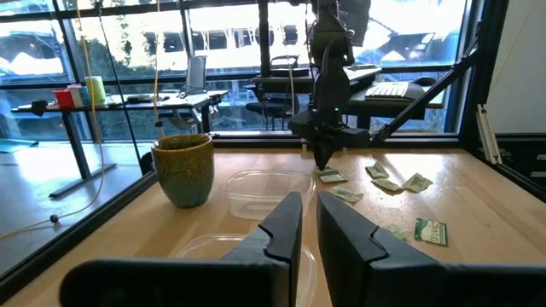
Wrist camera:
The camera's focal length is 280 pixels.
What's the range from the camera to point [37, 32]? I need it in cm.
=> 337.2
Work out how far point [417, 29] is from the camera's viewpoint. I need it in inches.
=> 111.2
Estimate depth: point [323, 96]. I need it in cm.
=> 48.4
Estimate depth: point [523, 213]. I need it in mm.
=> 416
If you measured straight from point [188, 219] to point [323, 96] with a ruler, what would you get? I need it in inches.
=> 12.2
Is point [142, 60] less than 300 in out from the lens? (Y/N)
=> Y
